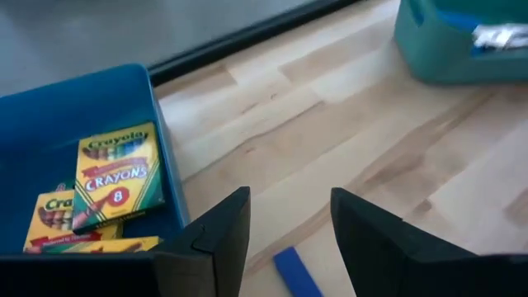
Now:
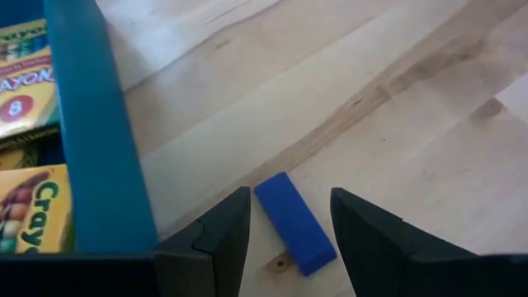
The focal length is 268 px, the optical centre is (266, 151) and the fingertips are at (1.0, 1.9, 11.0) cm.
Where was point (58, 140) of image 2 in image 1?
[142, 220]
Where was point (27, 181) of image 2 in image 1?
[127, 248]
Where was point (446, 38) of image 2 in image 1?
[397, 154]
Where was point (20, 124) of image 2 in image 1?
[122, 208]
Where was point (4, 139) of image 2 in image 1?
[111, 218]
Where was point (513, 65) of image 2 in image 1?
[439, 177]
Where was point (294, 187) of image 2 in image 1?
[299, 257]
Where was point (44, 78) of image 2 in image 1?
[134, 175]
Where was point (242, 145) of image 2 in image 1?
[265, 225]
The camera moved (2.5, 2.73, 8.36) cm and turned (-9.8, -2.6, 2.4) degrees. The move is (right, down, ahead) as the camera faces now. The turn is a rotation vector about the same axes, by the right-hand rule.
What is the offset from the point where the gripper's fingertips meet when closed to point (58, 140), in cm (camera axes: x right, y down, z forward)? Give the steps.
Same point in image 1: (142, 220)
Lens distortion: small
Without the rotation = (142, 220) rotated by (9.8, 2.6, -2.4) degrees = (162, 176)
Disparity in x = 162 - 58 = 104 px
Pixels from centre = 162 - 266 = -104 px
Depth = (focal length * move right - pixels from centre * move ahead) / disparity = (268 * 2.5 - (-104) * 8.36) / 104 = (670 - (-869.44)) / 104 = 1539.44 / 104 = 14.8 cm
Right of the camera ≈ -11.7 cm
Down from the camera ≈ -0.6 cm
From the fingertips = (right, down, depth) - fingertips = (-11.7, -0.6, 14.8) - (1.0, 1.9, 11.0) = (-12.7, -2.5, 3.8) cm
Is that point where the fingertips would close? no
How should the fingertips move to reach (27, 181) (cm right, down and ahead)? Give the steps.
Same point in image 1: (127, 248)
Lens distortion: small
Without the rotation = (127, 248) rotated by (9.8, 2.6, -2.4) degrees = (151, 202)
Disparity in x = 151 - 27 = 124 px
Pixels from centre = 151 - 266 = -115 px
Depth = (focal length * move right - pixels from centre * move ahead) / disparity = (268 * 2.5 - (-115) * 8.36) / 124 = (670 - (-961.4)) / 124 = 1631.4 / 124 = 13.2 cm
Right of the camera = (x - centre x) * depth / focal length = (27 - 266) * 13.2 / 268 = -11.8 cm
Down from the camera = (y - centre y) * depth / focal length = (181 - 151) * 13.2 / 268 = 1.5 cm
From the fingertips = (right, down, depth) - fingertips = (-11.8, 1.5, 13.2) - (1.0, 1.9, 11.0) = (-12.8, -0.4, 2.2) cm
Is that point where the fingertips would close? no
